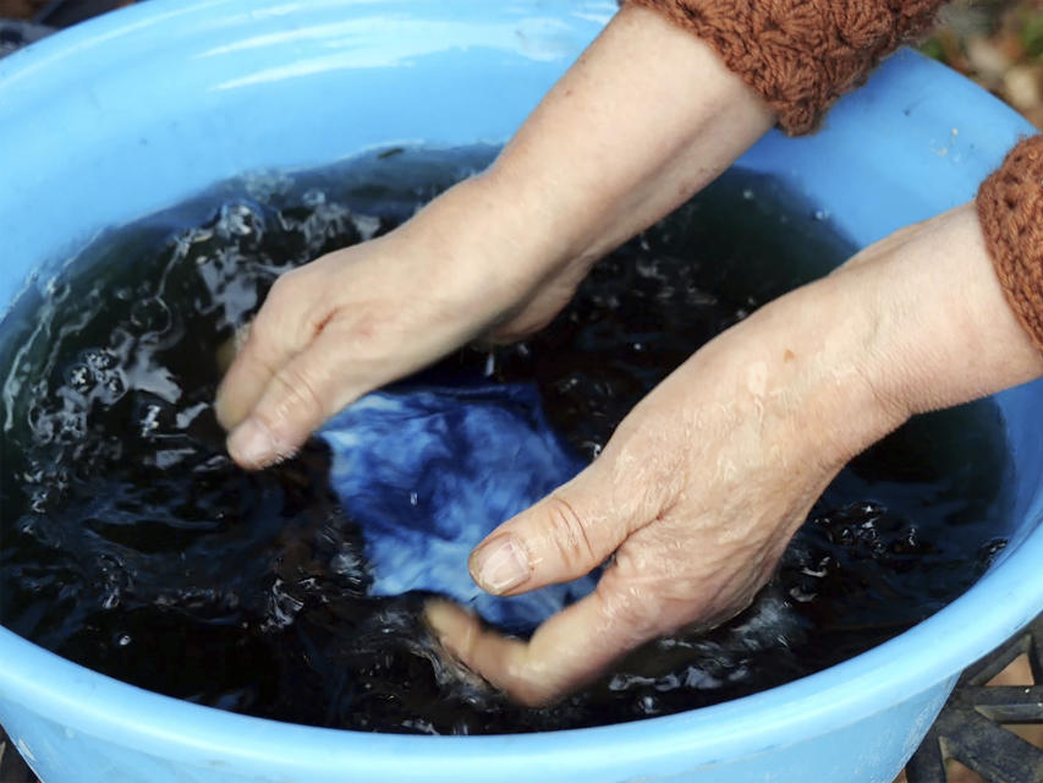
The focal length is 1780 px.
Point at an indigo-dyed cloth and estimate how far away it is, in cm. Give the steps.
Position in the image: (446, 487)
Edge pixels: (366, 397), (559, 607)
Span in pixels = √((559 − 366)² + (607 − 397)²) = 285 px
True span ≈ 11.5 cm
Depth = focal length × true span / span in pixels = 1780 × 11.5 / 285 = 71.8 cm
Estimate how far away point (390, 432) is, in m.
0.728
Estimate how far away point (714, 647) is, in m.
0.668
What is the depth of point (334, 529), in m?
0.703
